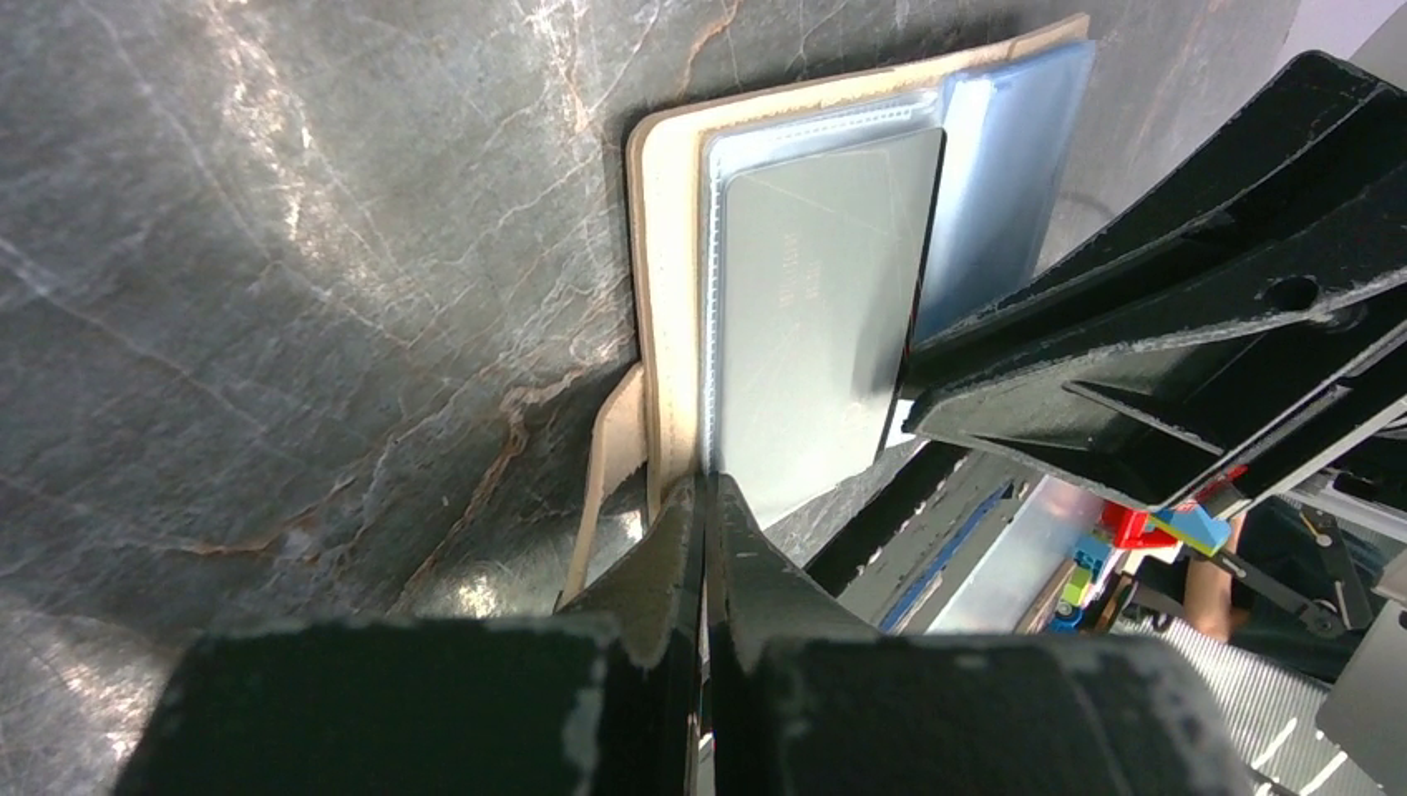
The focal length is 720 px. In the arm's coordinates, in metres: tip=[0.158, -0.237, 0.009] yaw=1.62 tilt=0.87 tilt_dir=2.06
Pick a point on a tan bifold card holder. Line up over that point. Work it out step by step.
Tan bifold card holder: at (647, 422)
Spot straight below the gripper: (687, 479)
Gap right in the image ≈ -0.013 m
Gap up in the image ≈ 0.022 m
Image right, in the arm's axes = (cos(yaw), sin(yaw)) = (cos(1.62), sin(1.62)) = (-0.049, 0.999)
Image up, in the arm's axes = (-sin(yaw), cos(yaw)) = (-0.999, -0.049)
Move = gap right × image right + gap up × image up = -0.013 × (-0.049, 0.999) + 0.022 × (-0.999, -0.049) = (-0.021, -0.014) m
New position = tip + move = (0.158, -0.237) + (-0.021, -0.014) = (0.137, -0.251) m
Length of the move = √((-0.021)² + (-0.014)²) = 0.025 m
Lined up already (within 0.02 m)? 0.025 ≥ 0.02, so no
